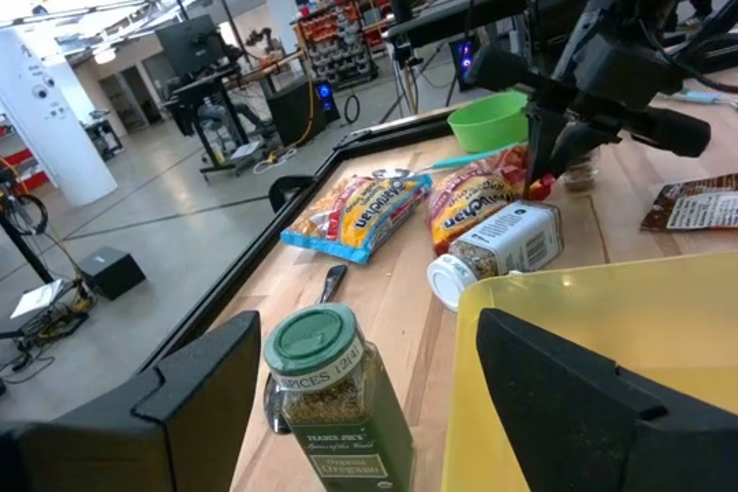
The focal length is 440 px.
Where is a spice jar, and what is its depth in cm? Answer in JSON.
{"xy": [514, 241], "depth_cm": 32.1}
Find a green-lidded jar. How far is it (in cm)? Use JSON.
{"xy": [342, 409], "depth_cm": 19.9}
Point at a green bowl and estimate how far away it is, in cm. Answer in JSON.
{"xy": [476, 131], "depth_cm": 57.3}
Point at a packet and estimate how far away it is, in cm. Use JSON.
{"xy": [354, 217], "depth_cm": 46.0}
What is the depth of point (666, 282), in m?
0.22
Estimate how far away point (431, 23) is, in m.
1.09
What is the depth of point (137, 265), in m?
3.16
